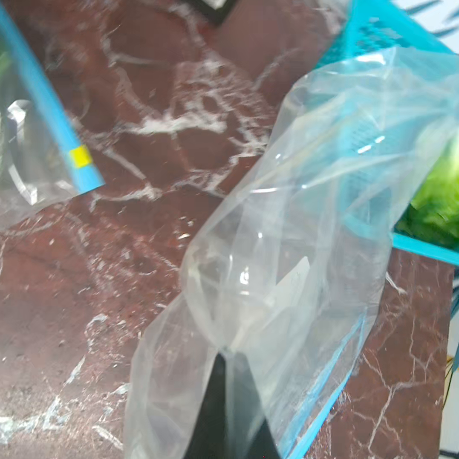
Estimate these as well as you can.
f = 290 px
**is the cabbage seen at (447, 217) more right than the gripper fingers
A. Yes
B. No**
A.

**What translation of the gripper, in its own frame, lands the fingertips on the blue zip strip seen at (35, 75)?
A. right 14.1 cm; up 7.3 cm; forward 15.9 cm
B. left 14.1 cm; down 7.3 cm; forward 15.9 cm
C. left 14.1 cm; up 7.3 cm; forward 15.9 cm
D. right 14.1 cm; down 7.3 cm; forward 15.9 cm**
C.

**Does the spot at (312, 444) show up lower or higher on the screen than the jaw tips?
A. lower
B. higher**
A.

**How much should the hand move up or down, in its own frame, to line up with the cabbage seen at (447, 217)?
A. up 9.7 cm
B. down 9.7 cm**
B.

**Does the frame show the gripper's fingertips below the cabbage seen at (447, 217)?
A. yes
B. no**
A.

